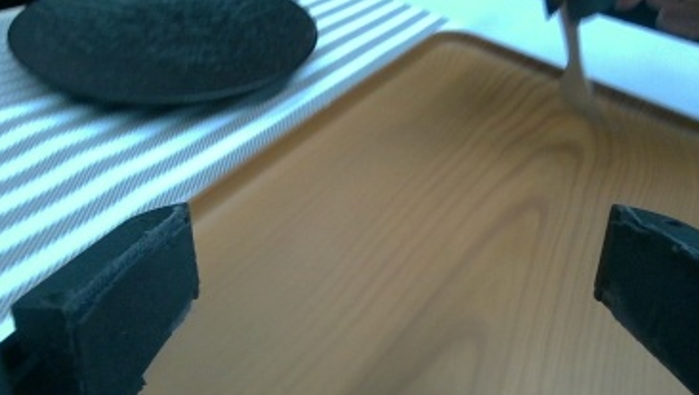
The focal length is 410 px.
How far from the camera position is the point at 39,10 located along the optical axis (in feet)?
1.004

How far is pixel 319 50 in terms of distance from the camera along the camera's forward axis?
13.81 inches

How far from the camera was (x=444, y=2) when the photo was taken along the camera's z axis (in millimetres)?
457

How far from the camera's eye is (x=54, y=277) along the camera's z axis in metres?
0.059

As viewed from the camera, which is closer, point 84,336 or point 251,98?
point 84,336

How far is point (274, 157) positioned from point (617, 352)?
0.194 m

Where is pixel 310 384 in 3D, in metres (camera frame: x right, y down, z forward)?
(-0.015, 0.071, 0.157)

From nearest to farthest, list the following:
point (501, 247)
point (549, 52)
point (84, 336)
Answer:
point (84, 336), point (501, 247), point (549, 52)

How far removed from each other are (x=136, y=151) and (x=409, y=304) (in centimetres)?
17.7

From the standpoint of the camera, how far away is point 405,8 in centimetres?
43.7

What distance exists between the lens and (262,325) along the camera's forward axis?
0.171 m

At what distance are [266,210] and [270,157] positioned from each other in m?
0.037

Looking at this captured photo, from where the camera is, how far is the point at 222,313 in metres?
0.173

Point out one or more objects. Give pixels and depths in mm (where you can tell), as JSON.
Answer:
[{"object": "black plate", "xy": [159, 33], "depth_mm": 326}, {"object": "tray", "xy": [413, 229], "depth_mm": 216}, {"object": "fork", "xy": [573, 67]}]

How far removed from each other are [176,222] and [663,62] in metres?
0.502

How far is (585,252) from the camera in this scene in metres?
0.217

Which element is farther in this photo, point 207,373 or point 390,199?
point 390,199

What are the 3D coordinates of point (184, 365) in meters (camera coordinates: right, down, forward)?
(-0.062, 0.063, 0.157)
